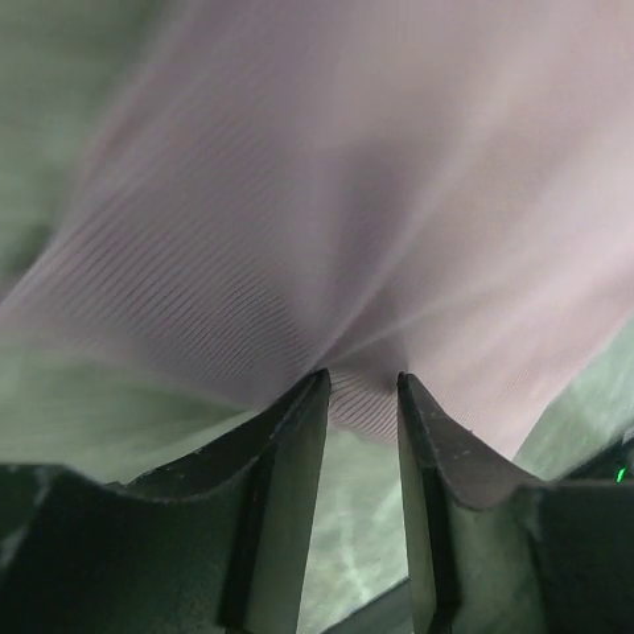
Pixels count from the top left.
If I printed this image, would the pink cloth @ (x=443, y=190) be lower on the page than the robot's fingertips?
No
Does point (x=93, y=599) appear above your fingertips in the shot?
No
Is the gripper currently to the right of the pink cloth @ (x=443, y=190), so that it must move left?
No
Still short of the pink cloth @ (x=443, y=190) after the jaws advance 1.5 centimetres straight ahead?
Yes
